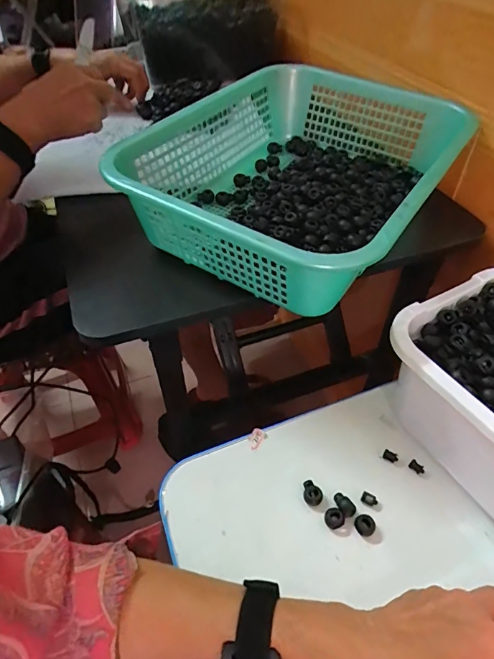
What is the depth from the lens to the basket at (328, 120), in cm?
50.5
